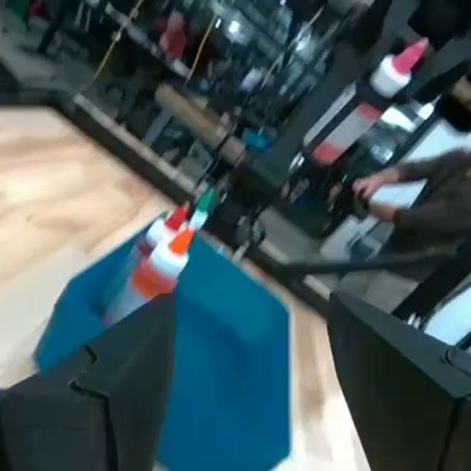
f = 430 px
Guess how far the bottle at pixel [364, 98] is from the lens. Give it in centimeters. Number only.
32.9
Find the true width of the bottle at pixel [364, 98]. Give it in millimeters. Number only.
32
